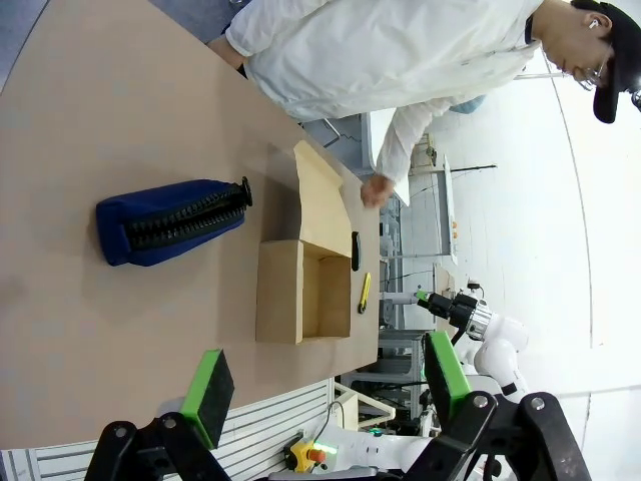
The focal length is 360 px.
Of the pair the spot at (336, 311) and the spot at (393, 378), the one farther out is the spot at (393, 378).
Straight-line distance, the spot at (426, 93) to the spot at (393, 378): two hundred twenty-seven centimetres.
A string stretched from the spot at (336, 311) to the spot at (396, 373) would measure two hundred twenty-seven centimetres.
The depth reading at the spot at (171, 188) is forty-two centimetres.
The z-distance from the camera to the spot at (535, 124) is three hundred ninety-eight centimetres.
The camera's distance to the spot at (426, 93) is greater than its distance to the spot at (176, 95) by twenty-six centimetres.
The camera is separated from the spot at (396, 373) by two hundred eighty-four centimetres.
